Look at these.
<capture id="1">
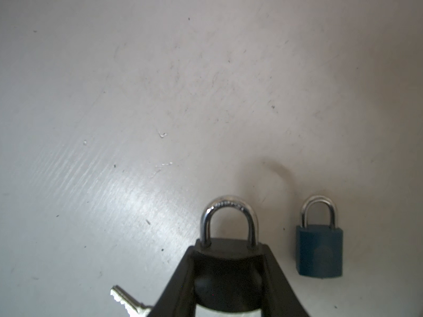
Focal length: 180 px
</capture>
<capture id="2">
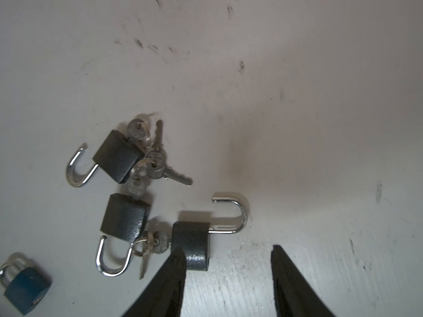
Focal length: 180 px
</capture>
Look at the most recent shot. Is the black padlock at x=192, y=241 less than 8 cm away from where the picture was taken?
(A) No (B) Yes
A
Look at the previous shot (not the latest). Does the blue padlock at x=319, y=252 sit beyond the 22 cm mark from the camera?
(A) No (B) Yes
A
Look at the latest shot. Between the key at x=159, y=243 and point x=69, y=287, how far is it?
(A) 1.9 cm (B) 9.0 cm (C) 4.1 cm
B
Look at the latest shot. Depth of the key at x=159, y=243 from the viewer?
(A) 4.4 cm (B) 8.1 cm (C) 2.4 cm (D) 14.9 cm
D
